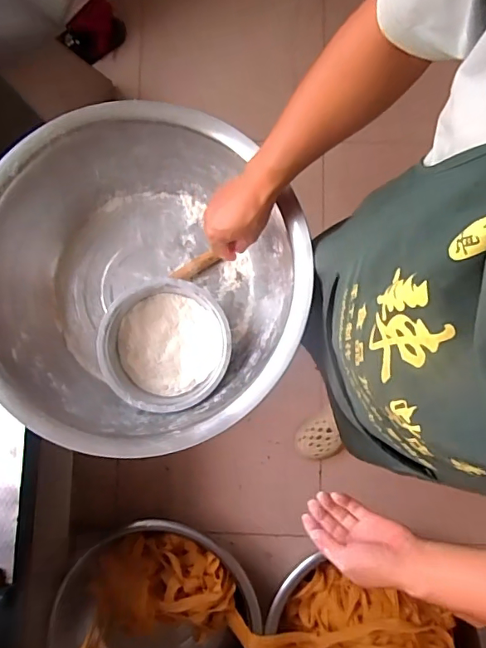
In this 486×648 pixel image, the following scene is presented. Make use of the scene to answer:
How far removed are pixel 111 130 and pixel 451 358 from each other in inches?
21.58

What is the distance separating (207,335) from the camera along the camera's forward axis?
0.739m

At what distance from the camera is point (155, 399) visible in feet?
2.279

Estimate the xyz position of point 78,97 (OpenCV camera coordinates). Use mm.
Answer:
(-476, -655, 1365)

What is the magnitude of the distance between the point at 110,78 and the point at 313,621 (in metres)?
1.637

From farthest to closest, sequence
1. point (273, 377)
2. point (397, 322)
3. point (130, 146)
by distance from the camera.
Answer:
point (130, 146)
point (273, 377)
point (397, 322)

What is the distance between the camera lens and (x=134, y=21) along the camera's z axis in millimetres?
1457

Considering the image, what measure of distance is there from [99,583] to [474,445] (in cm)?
116.9

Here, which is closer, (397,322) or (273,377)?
(397,322)

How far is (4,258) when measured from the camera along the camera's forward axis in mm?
660

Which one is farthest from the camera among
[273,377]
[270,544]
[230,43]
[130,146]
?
[230,43]

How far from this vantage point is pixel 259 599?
4.168 feet

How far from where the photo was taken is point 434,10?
322 mm

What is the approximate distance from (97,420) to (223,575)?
2.680 feet

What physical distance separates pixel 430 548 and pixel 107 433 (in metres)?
0.395

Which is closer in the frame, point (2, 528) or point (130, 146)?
point (130, 146)

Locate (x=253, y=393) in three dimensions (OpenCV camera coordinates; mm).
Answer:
(12, 86, 607)

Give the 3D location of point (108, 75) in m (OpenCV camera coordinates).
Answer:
(-0.425, -0.784, 1.488)

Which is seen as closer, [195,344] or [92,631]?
[195,344]

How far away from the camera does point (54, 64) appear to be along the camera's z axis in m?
1.282

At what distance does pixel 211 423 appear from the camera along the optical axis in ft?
1.972

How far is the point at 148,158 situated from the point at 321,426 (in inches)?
35.87

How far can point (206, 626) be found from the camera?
1.313 metres
